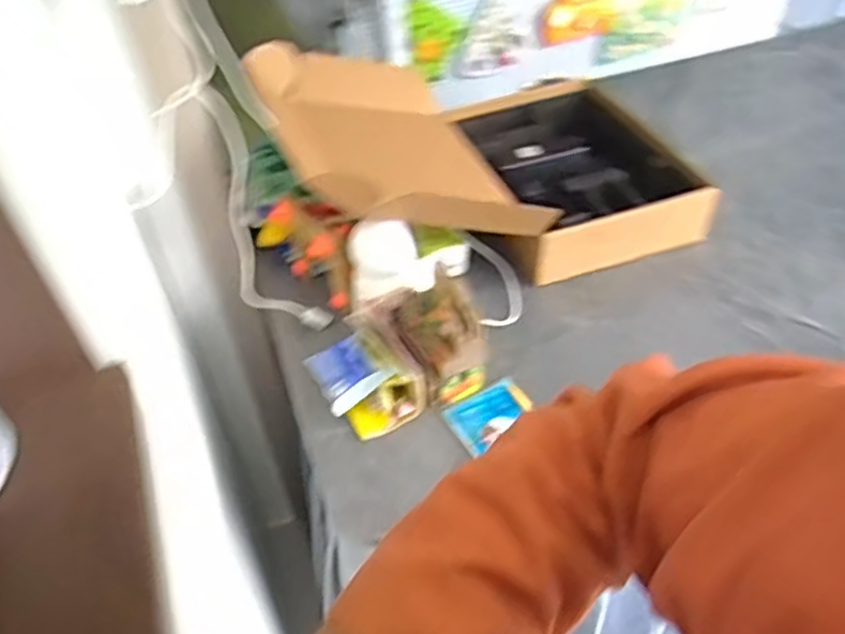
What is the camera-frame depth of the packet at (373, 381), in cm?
86.6
